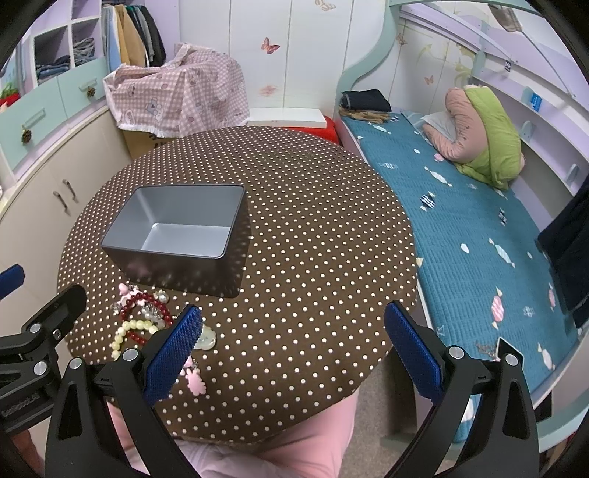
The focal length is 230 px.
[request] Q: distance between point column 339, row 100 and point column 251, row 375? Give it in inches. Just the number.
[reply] 66.9
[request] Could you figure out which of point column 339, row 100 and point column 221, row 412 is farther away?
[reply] point column 339, row 100
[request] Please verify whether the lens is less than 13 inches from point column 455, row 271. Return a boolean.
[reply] false
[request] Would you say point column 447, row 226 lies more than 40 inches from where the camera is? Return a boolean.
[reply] false
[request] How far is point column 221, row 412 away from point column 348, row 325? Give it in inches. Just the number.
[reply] 5.6
